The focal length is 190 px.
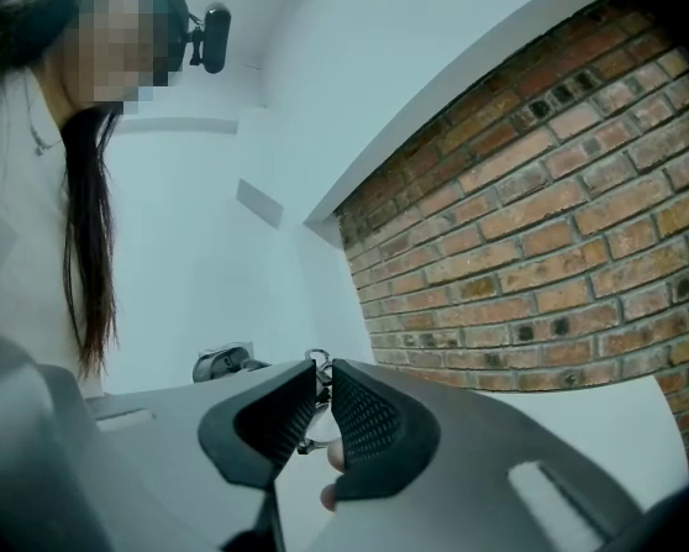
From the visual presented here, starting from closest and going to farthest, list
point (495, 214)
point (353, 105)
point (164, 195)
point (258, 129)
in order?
point (495, 214), point (353, 105), point (164, 195), point (258, 129)

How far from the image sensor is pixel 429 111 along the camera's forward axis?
33.4cm

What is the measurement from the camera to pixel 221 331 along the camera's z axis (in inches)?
20.12

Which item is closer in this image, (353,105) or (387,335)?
(353,105)

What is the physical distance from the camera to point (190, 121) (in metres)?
0.579

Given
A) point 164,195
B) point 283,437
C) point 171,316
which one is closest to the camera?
point 283,437

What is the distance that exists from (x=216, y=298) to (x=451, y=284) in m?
0.693

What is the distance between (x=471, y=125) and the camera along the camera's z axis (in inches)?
12.70

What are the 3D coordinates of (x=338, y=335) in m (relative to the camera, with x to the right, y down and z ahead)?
(-0.019, 0.220, 0.673)

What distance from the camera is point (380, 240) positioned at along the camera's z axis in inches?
23.86

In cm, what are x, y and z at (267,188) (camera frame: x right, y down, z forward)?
(-32.1, -37.0, 69.7)

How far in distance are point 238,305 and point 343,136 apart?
2.001 ft

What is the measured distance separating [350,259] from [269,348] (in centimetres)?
44.8

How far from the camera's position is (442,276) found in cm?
45.6

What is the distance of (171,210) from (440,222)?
2.947 ft

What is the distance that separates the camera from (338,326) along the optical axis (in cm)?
68.2

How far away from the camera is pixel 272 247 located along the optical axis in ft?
2.136

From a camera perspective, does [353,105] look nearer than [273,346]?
Yes

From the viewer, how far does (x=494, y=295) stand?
0.359 m

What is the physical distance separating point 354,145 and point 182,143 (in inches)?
33.07

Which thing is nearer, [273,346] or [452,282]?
[452,282]

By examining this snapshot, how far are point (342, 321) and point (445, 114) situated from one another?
72.8 cm

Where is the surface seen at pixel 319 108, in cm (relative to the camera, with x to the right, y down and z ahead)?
(-7.6, -56.7, 49.2)
